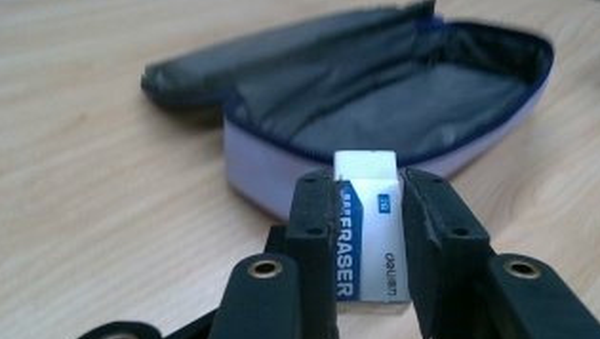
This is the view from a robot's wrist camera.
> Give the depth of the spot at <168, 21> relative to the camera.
38.4 centimetres or so.
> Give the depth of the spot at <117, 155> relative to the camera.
24.9 centimetres or so.
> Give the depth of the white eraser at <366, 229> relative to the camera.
9.9 centimetres or so.
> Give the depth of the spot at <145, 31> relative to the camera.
37.0 centimetres or so.
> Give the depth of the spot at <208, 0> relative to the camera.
42.5 centimetres or so.
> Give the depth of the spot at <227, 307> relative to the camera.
6.1 centimetres or so.
